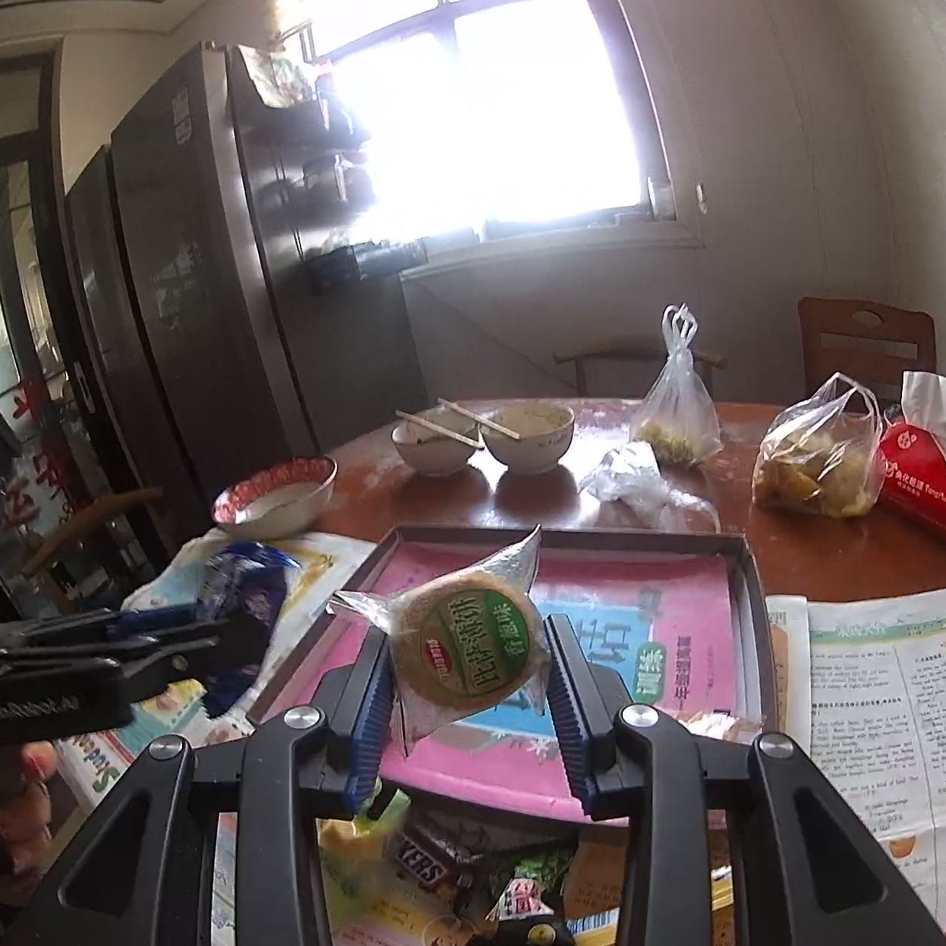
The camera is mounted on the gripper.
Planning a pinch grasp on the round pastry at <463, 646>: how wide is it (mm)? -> Around 33 millimeters, I'd say.
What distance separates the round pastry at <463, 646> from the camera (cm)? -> 10 centimeters or so.
